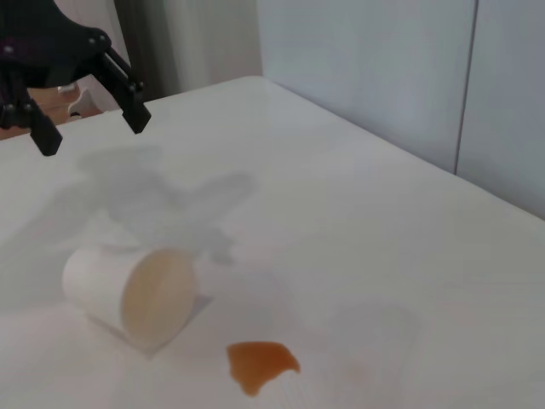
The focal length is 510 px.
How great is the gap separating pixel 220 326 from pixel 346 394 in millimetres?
112

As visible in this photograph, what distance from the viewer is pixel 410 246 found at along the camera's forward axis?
47.6 cm

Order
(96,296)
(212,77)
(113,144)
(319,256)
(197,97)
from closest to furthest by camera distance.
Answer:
(96,296) → (319,256) → (113,144) → (197,97) → (212,77)

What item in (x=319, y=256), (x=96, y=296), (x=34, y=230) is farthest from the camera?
(x=34, y=230)

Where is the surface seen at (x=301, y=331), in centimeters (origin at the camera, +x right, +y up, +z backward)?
(1.8, -9.7, -39.7)

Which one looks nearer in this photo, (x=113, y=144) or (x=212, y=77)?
(x=113, y=144)

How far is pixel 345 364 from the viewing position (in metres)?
0.368

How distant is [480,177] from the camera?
558 mm

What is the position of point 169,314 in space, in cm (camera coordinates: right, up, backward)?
(-8.5, -8.5, -40.5)

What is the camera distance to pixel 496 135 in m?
0.522

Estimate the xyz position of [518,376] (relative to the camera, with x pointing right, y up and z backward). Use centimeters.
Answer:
(16.2, -11.5, -35.2)

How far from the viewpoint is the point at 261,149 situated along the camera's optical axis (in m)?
0.662

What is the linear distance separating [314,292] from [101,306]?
0.551 feet

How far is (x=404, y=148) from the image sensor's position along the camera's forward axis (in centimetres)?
64.7

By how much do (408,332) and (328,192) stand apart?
210 mm

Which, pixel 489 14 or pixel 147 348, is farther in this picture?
pixel 489 14

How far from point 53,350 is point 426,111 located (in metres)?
0.450

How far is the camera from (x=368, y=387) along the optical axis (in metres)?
0.351

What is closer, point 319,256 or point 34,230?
point 319,256

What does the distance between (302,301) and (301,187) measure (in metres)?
0.181

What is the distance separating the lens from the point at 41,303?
17.36 inches

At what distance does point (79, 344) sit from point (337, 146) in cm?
39.1

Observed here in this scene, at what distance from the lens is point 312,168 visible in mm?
613
